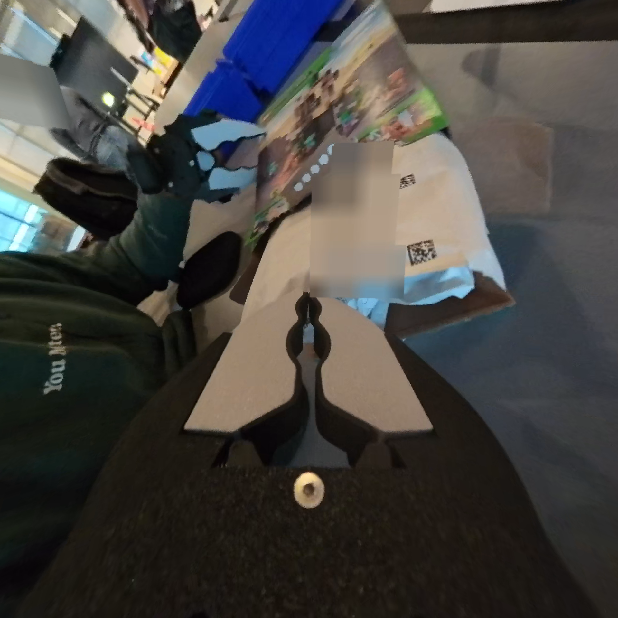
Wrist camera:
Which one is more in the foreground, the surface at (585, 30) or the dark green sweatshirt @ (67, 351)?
The surface at (585, 30)
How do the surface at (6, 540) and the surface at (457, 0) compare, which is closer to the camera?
The surface at (6, 540)
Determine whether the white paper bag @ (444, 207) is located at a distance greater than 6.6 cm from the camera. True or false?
True
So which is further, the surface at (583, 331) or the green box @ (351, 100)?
The green box @ (351, 100)
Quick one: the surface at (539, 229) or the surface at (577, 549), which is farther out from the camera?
The surface at (539, 229)
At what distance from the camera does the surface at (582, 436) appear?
14.7 cm
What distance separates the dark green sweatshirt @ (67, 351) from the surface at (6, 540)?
20.3 cm
